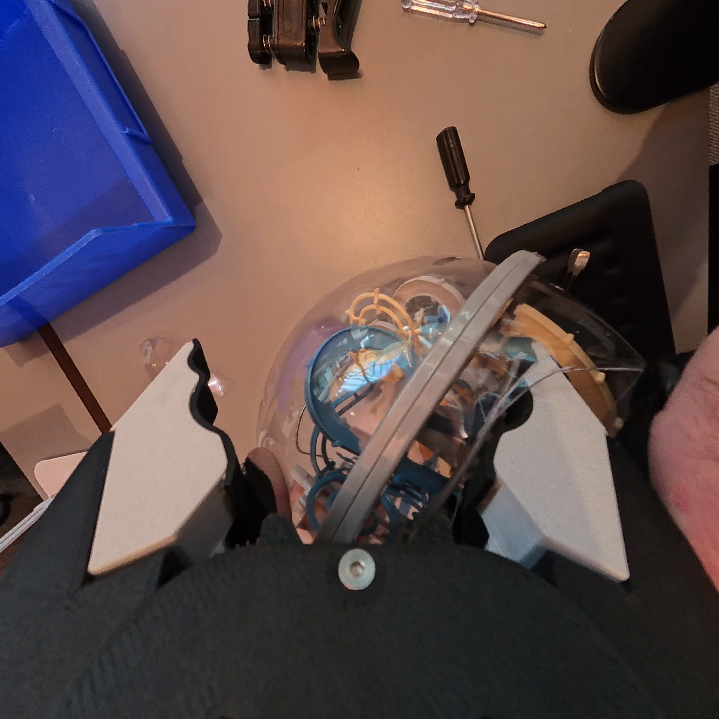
I'd like the distance from the camera to the surface at (498, 468). (Unit: mm) Reply in plain English. Answer: I'd estimate 69 mm.
Find the distance between the surface at (641, 422) and the camera. (Unit: mm) Reply in plain English. Answer: The depth is 85 mm.
The surface at (293, 456) and the surface at (624, 235): which is further from the camera? Reply in plain English. Answer: I'd go with the surface at (624, 235).
Range to the surface at (13, 385) (mm)? Reply in plain English. Answer: Approximately 354 mm.
Check whether the distance from the camera to the surface at (52, 283) is below 400 mm. Write 1 for yes and 0 for no. Answer: 1
